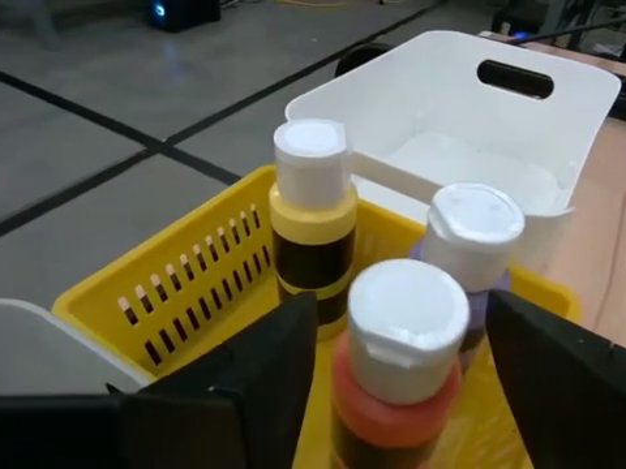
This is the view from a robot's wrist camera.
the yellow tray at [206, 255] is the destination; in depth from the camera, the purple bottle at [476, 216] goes farther
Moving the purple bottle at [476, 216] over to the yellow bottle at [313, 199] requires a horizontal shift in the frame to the left.
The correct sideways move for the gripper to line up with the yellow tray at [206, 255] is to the left.
